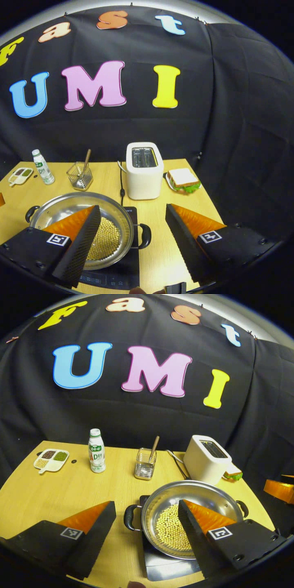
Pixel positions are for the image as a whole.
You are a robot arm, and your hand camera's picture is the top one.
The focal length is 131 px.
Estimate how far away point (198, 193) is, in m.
0.49
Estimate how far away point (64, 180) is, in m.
0.61
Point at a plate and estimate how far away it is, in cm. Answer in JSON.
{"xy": [170, 184], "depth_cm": 54.7}
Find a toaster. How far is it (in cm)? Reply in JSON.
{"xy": [144, 169], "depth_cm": 42.3}
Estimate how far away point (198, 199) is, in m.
0.46
